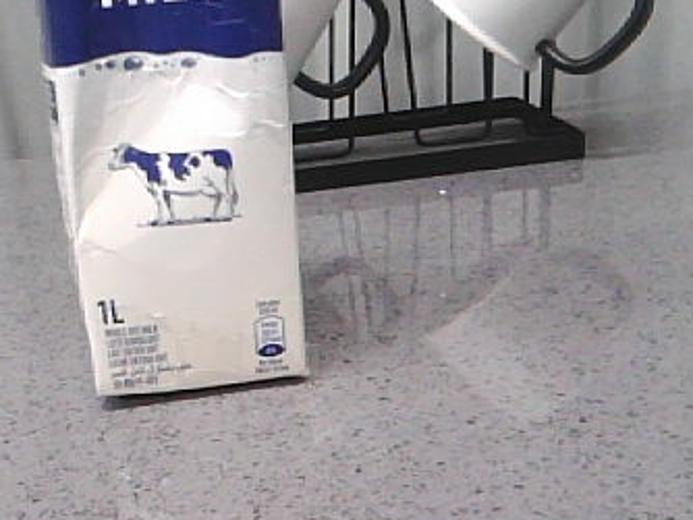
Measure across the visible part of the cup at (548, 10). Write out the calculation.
True span ≈ 10.6 cm
Opposite edges: (440, 10), (652, 10)
Span in pixels = 652 - 440 = 212 px
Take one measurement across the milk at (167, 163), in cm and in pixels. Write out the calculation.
True span ≈ 7.2 cm
Opposite edges: (59, 173), (291, 152)
Span in pixels = √((291 - 59)² + (173 - 152)²) = 233 px
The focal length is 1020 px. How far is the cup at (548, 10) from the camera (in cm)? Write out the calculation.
Distance = focal length · true span / span in pixels = 1020 · 10.6 / 212 = 51.0 cm
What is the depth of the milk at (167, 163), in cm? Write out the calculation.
Distance = focal length · true span / span in pixels = 1020 · 7.2 / 233 = 31.5 cm
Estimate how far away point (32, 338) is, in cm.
42.1
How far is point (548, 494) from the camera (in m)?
0.278
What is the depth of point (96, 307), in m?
0.334
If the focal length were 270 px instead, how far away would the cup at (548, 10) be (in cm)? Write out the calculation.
Distance = focal length · true span / span in pixels = 270 · 10.6 / 212 = 13.5 cm
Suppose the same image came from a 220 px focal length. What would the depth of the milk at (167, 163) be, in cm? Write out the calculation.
Distance = focal length · true span / span in pixels = 220 · 7.2 / 233 = 6.8 cm
